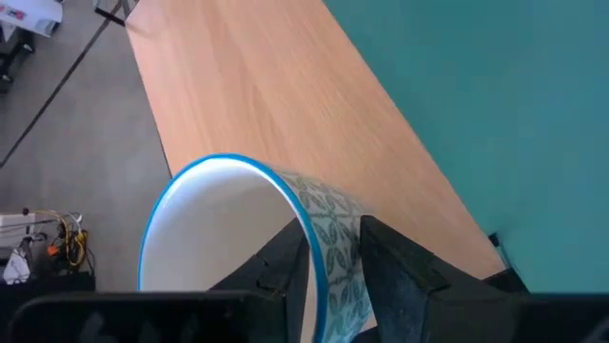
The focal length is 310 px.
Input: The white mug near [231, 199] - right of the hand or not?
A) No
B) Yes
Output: A
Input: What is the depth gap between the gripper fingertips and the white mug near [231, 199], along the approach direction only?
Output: 3.0 cm
